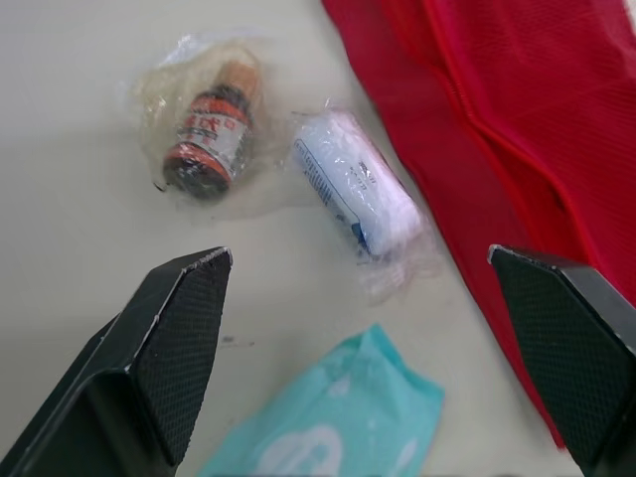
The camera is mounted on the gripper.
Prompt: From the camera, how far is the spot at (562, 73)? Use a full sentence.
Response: The spot at (562, 73) lies at roughly 0.207 metres from the camera.

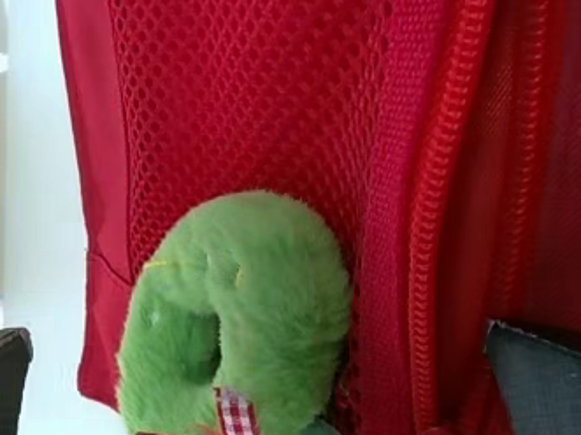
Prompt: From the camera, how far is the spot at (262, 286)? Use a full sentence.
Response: The spot at (262, 286) lies at roughly 0.104 metres from the camera.

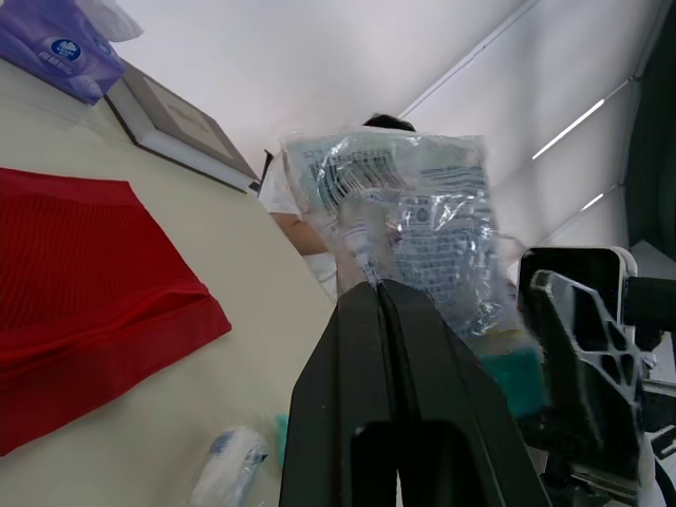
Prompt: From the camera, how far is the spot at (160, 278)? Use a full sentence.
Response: The spot at (160, 278) lies at roughly 0.339 metres from the camera.

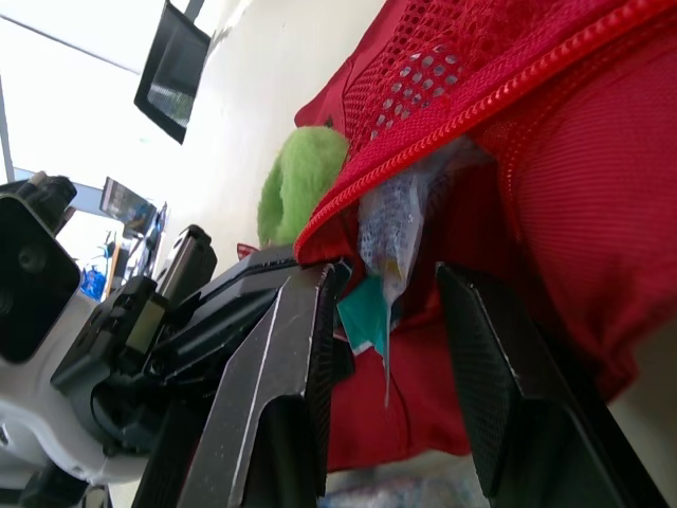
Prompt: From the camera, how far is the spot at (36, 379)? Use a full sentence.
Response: The spot at (36, 379) lies at roughly 0.126 metres from the camera.

